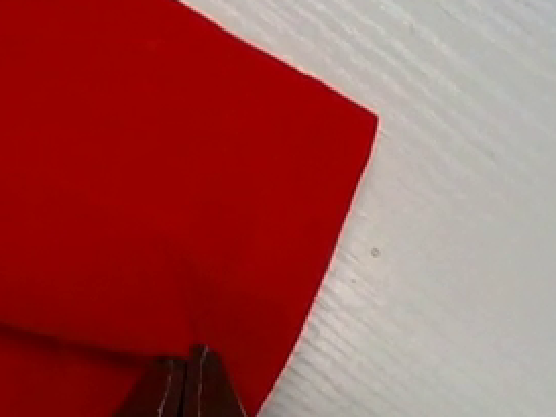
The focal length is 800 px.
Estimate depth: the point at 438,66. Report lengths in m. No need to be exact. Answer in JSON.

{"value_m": 0.21}

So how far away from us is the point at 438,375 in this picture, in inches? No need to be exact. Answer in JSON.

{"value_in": 8}

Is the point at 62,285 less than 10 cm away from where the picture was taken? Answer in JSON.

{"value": false}

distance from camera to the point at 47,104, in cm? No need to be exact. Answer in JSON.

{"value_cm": 19}

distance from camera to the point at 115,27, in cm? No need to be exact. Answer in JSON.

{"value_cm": 19}

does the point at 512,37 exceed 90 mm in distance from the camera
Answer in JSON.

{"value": true}

